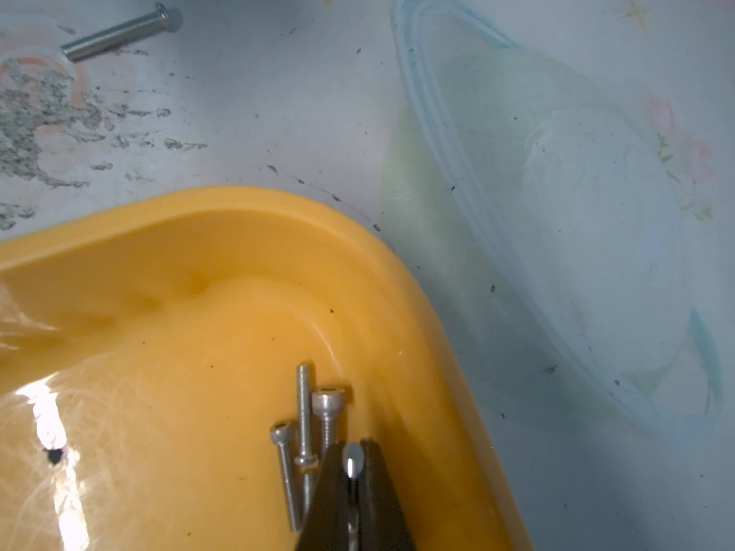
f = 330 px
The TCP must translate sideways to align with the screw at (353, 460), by 0.2 cm right.
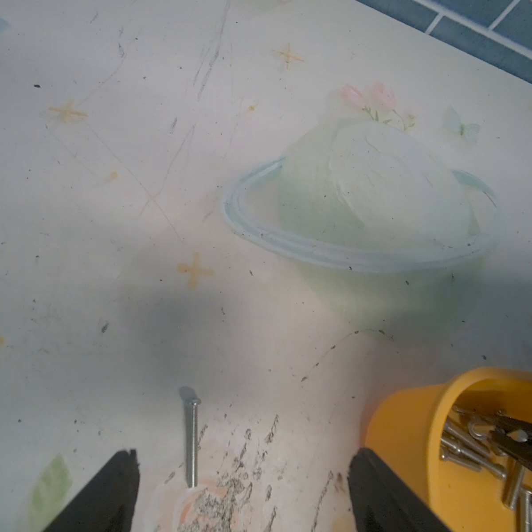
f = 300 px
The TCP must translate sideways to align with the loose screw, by 2.7 cm left.
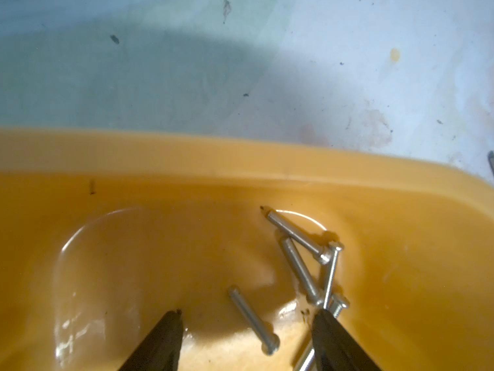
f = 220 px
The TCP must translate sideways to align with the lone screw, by 0.3 cm right.
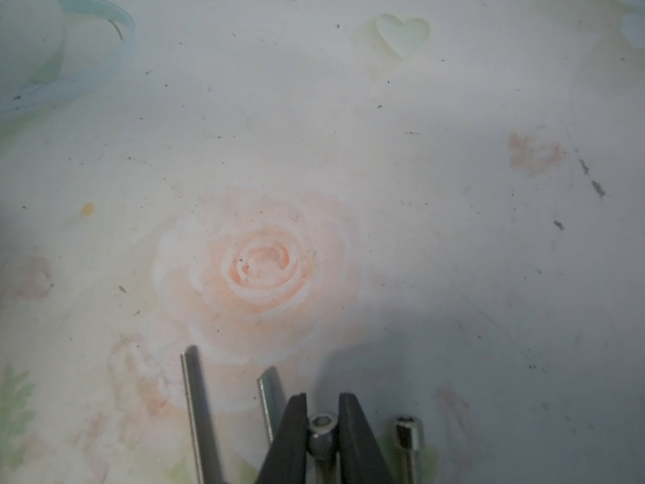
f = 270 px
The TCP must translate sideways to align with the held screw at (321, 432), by 0.1 cm right.
